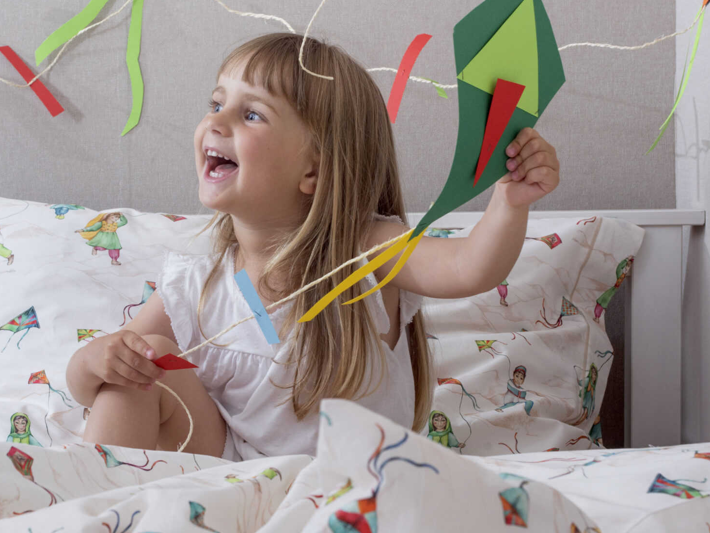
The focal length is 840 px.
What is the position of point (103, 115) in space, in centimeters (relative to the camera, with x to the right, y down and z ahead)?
(-41, -25, 136)

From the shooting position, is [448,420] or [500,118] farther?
[448,420]

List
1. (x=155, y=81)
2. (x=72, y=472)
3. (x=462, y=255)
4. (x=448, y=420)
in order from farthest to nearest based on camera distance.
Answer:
(x=155, y=81), (x=448, y=420), (x=462, y=255), (x=72, y=472)

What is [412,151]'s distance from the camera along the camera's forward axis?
4.48 feet

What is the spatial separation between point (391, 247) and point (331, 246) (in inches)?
10.6

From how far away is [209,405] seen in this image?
1.05m

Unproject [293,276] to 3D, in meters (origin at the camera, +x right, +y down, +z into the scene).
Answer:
(-0.08, 0.01, 1.03)

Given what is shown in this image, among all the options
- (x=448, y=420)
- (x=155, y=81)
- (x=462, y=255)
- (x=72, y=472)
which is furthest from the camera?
(x=155, y=81)

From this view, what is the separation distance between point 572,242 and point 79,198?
2.55 ft

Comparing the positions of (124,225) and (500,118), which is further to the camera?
(124,225)

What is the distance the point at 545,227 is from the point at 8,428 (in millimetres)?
753

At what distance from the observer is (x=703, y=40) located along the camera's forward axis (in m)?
1.25

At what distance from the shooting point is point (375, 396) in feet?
3.44

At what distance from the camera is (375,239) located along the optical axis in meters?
1.05

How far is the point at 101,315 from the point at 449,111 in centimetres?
64

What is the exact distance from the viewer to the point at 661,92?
1.37m

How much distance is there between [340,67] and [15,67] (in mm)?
616

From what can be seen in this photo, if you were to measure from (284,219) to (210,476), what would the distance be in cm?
53

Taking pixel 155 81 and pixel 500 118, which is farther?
pixel 155 81

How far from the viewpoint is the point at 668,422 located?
1.26 meters

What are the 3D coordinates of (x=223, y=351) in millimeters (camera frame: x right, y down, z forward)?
(-170, 109, 1071)

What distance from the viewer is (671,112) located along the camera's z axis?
4.31 ft

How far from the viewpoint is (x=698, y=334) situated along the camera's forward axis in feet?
4.19
